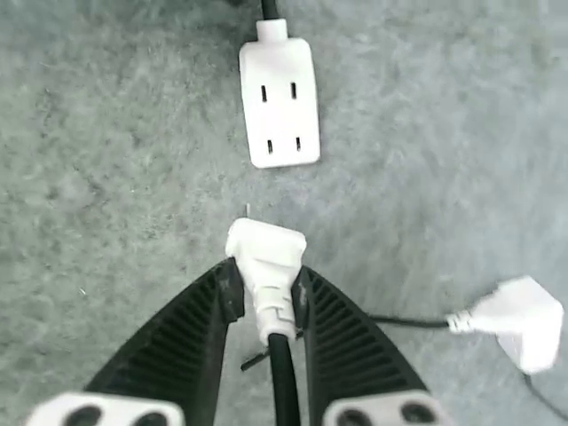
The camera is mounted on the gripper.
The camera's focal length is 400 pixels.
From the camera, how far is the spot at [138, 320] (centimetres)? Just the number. 22.1
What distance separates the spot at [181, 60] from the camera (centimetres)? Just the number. 16.8
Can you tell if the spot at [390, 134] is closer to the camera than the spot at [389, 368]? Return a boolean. false
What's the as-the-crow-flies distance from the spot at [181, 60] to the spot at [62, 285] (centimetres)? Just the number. 12.8
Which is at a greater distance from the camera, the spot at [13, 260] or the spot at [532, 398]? spot at [532, 398]
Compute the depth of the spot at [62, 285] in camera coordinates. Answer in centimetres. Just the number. 20.5
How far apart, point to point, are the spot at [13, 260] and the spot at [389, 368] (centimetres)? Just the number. 19.2
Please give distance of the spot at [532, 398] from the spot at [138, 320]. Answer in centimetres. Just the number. 28.0
